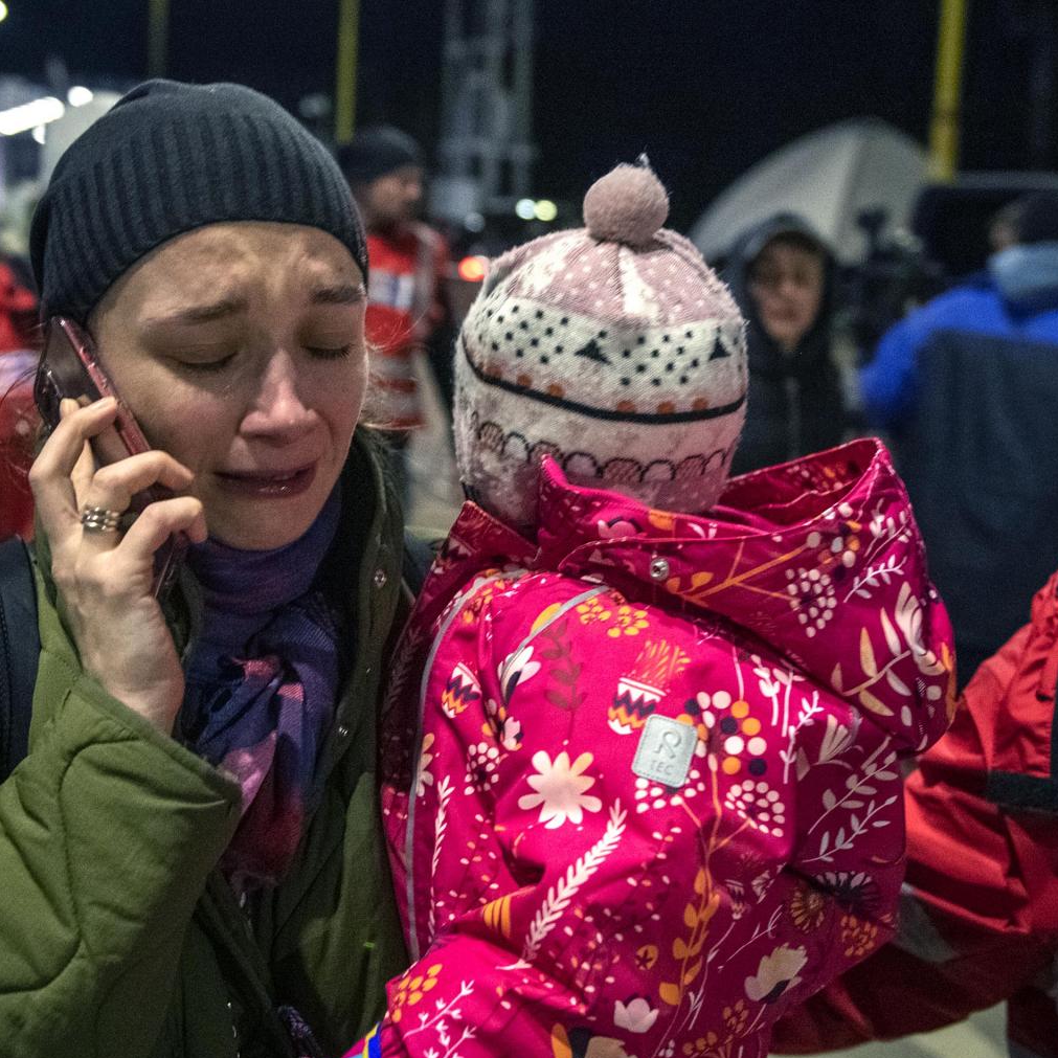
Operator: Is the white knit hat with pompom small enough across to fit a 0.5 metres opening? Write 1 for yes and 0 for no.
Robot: 1
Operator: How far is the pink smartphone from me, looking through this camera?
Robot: 1.25 metres
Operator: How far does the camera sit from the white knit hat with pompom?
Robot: 1.28 metres
